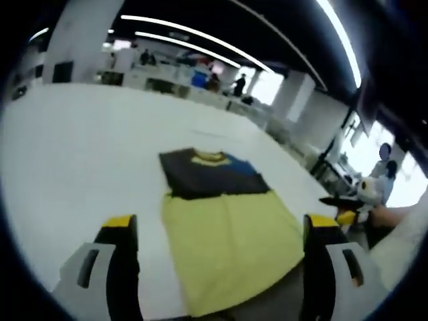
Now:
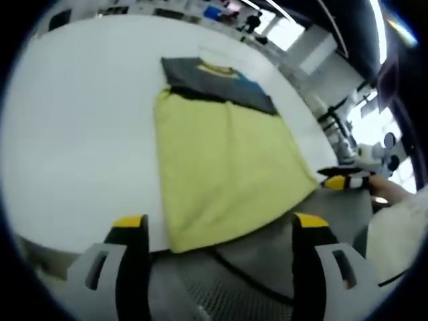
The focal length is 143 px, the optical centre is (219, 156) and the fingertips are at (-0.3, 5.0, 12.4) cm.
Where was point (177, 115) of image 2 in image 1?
[181, 219]
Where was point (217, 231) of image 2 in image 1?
[226, 300]
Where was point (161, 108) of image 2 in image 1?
[167, 212]
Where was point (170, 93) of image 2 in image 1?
[172, 196]
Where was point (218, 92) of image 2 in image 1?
[213, 187]
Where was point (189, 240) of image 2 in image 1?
[205, 307]
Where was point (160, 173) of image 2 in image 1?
[176, 269]
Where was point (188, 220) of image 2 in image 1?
[203, 294]
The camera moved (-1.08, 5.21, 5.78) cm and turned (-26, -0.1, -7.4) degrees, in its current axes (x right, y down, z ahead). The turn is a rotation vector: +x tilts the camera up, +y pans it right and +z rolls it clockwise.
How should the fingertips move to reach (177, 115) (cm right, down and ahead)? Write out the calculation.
Same point in image 1: (181, 219)
Lens distortion: too large to triangulate
Depth by eye ≈ 20.7 cm
Right of the camera ≈ -6.5 cm
Down from the camera ≈ -6.4 cm
From the fingertips = (right, down, depth) - fingertips = (-6.5, -6.4, 20.7) - (-0.3, 5.0, 12.4) = (-6.2, -11.4, 8.3) cm
Between the fingers? no
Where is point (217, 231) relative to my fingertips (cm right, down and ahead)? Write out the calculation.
Same point in image 1: (226, 300)
Lens distortion: too large to triangulate
Depth by eye ≈ 15.3 cm
Right of the camera ≈ -0.2 cm
Down from the camera ≈ 9.0 cm
From the fingertips = (right, down, depth) - fingertips = (-0.2, 9.0, 15.3) - (-0.3, 5.0, 12.4) = (0.1, 4.0, 2.9) cm
Between the fingers? no
